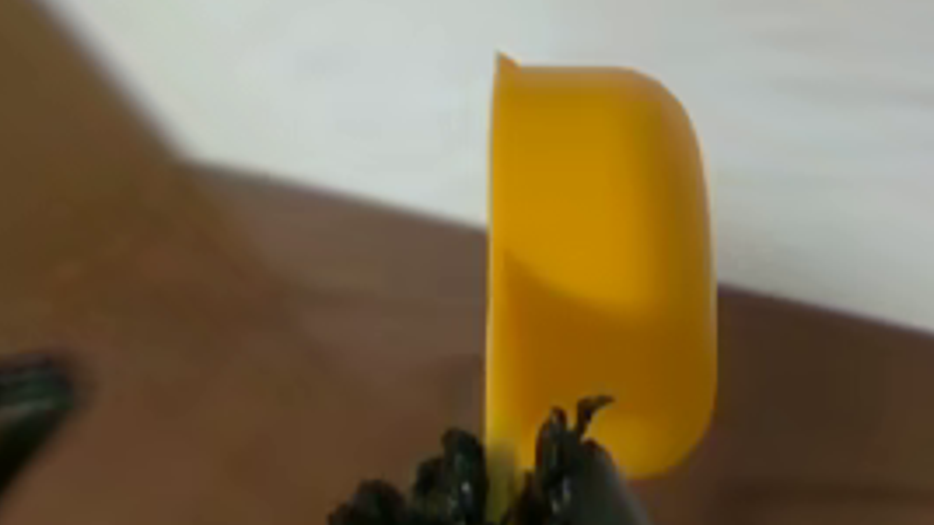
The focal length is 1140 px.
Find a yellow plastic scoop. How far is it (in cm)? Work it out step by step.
Pixel: (599, 225)
Endpoints: (491, 269), (711, 269)
Apparent size = 711 - 491 = 220 px
Physical size ≈ 2.3 cm
Distance from the camera = focal length * physical size / apparent size = 1140 * 2.3 / 220 = 11.9 cm
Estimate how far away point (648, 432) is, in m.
0.107
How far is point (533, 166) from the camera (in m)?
0.116
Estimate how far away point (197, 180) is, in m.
1.003
